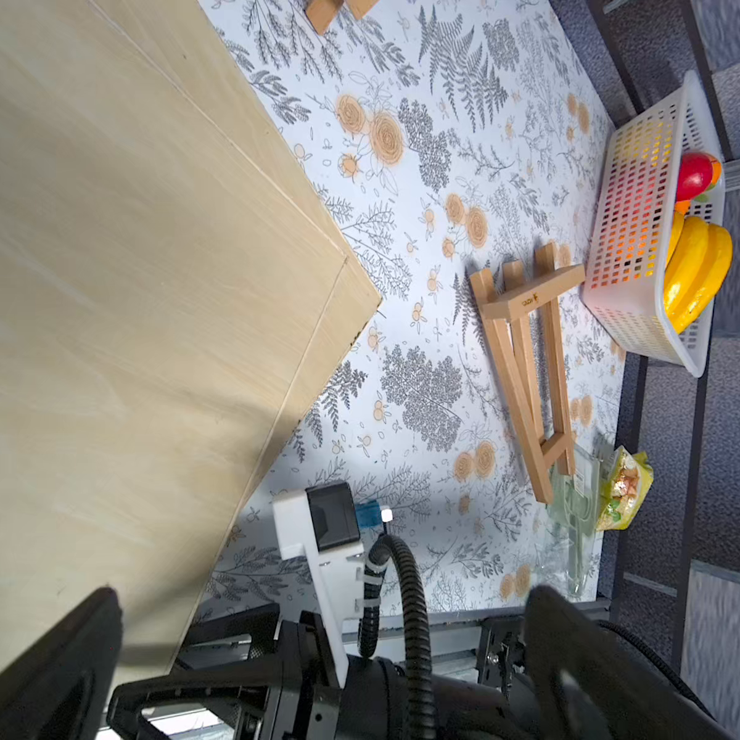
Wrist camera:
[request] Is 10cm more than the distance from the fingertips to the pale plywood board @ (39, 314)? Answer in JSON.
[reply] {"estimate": false}
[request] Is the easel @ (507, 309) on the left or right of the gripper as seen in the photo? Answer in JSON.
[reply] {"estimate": "right"}
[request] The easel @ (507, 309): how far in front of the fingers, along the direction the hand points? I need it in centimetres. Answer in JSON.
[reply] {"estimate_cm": 31.9}
